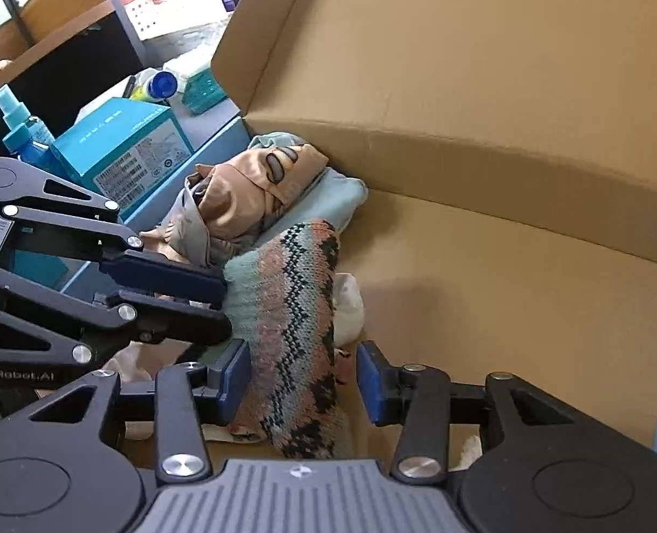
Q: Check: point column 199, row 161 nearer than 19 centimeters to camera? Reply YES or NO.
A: NO
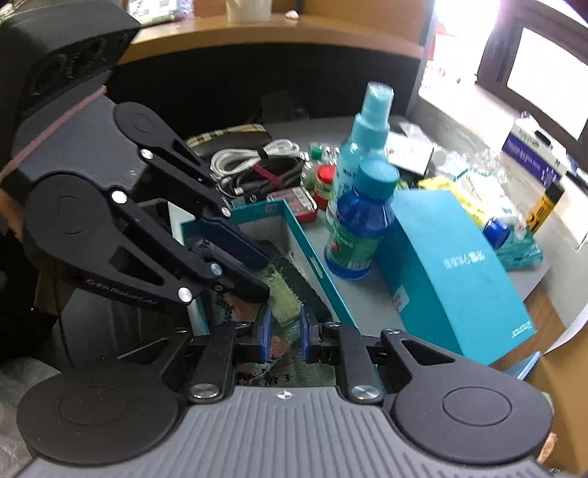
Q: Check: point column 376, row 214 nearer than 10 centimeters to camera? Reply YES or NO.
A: NO
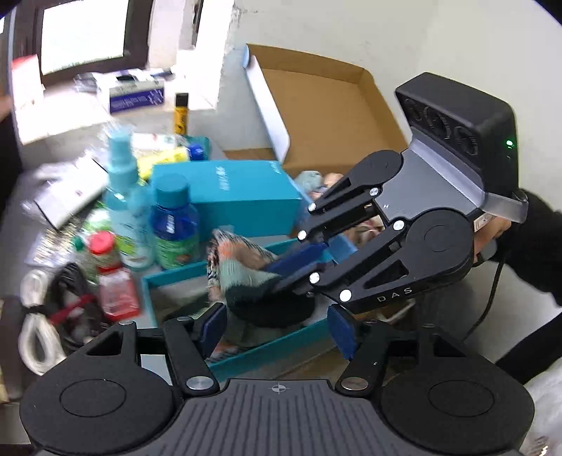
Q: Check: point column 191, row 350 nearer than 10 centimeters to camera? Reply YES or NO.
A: YES
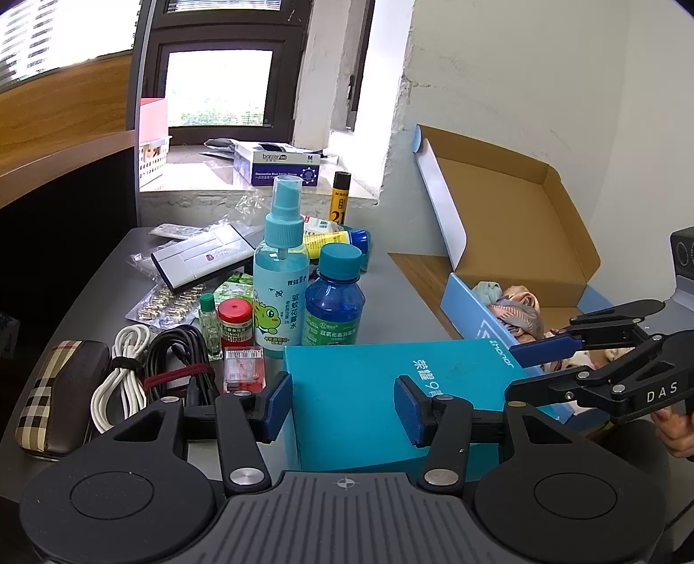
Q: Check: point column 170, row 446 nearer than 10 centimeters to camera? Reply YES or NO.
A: YES
